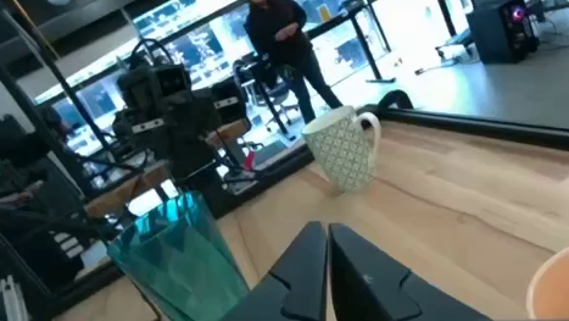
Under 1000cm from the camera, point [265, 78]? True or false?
True
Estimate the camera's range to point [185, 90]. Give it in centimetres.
60.0cm
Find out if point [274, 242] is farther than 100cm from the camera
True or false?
False
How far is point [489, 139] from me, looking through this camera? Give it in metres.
0.515m
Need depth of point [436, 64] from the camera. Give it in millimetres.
4372mm
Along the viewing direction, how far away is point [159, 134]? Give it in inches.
22.2in
